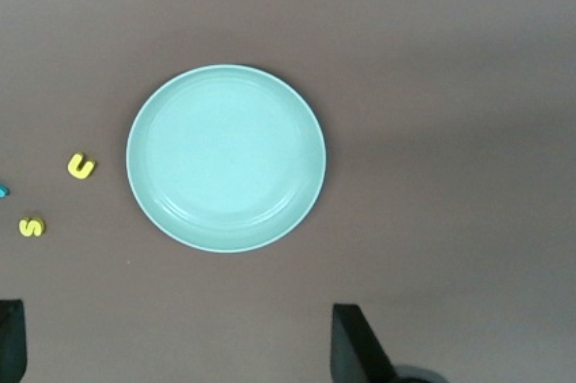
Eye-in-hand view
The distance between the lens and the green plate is 54.4 cm.
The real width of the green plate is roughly 19.9 cm.
